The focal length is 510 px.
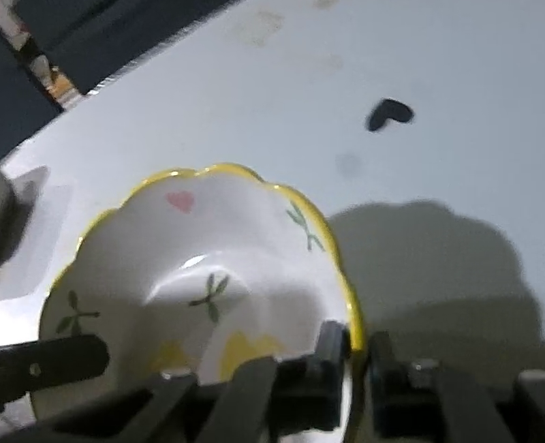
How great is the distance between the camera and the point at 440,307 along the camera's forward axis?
0.622ft

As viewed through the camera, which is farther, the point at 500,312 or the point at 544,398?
the point at 500,312

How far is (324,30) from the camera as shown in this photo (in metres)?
0.34

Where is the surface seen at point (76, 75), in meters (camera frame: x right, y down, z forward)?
(-0.347, -0.249, 0.812)

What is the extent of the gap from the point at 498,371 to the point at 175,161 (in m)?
0.24

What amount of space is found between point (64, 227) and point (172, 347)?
0.679 ft

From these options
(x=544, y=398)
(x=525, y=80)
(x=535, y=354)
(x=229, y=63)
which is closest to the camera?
(x=544, y=398)

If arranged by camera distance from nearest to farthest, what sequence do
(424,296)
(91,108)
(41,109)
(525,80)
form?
1. (424,296)
2. (525,80)
3. (91,108)
4. (41,109)

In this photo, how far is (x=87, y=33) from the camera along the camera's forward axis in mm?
767

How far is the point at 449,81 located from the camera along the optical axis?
25.7cm

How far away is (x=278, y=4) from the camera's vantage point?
0.40 metres

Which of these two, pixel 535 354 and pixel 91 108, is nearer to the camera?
pixel 535 354

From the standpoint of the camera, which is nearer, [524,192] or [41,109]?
[524,192]

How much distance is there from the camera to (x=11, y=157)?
49.8cm

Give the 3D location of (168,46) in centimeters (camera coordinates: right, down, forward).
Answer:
(-10.1, -16.1, 44.9)

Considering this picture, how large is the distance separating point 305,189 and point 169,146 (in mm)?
129

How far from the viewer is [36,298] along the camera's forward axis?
331mm

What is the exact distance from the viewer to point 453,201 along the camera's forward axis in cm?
21.4

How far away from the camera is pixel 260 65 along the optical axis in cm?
35.2

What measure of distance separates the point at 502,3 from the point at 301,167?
0.544 ft

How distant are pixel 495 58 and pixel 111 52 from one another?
2.317 ft

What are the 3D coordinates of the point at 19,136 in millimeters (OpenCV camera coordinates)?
(-489, -159, 877)

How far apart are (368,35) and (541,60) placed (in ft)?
0.39
